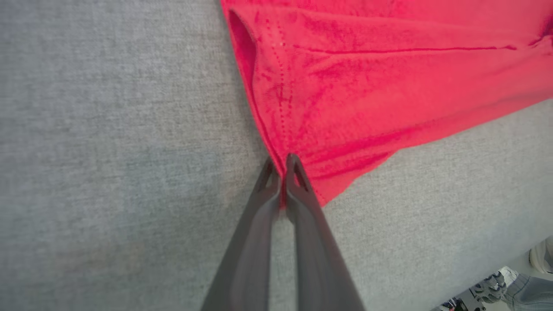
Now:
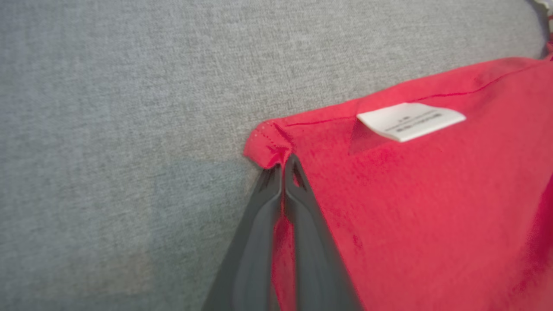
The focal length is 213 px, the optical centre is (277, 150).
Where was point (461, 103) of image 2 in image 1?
out of view
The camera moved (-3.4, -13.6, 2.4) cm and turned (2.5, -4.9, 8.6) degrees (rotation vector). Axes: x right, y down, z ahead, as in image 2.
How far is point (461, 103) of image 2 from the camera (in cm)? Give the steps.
Match in image 1: out of view, so can't triangulate
Depth by eye ≈ 12.5 cm
